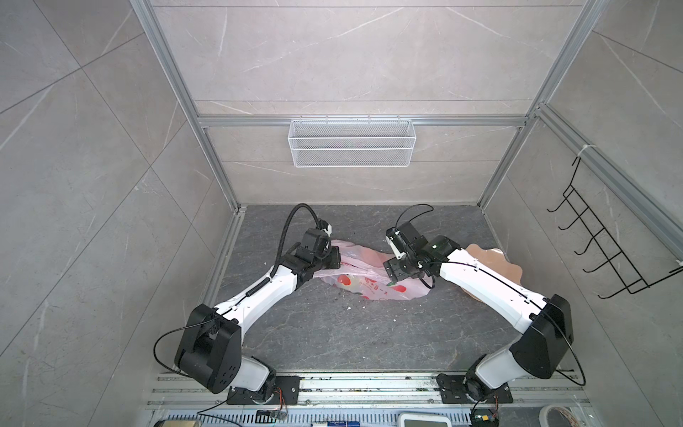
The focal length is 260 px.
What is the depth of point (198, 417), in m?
0.712
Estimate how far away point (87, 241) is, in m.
0.563
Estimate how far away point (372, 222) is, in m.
1.162
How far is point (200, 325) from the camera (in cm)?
43.4
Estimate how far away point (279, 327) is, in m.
0.868
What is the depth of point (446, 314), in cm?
90.3
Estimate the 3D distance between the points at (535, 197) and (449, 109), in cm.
44.7
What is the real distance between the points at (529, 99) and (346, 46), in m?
0.656
